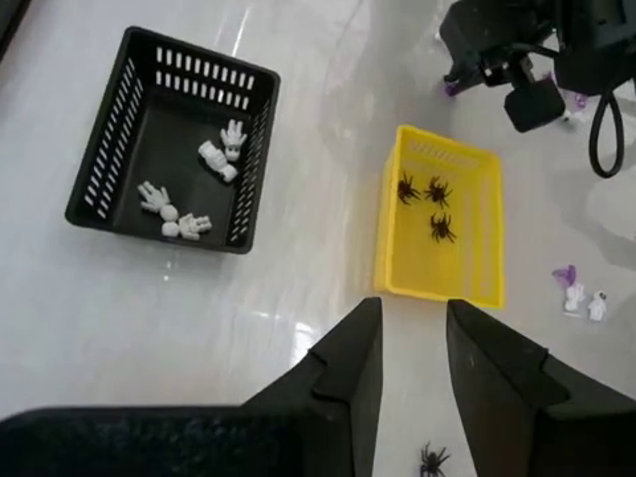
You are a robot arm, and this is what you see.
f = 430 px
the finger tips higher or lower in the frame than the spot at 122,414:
higher
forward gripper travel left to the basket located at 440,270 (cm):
28.6
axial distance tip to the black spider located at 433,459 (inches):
7.2
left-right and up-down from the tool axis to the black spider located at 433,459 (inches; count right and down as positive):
[+1.5, +9.5]
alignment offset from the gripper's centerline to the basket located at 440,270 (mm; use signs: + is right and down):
[+50, +112]
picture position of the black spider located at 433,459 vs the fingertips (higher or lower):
lower
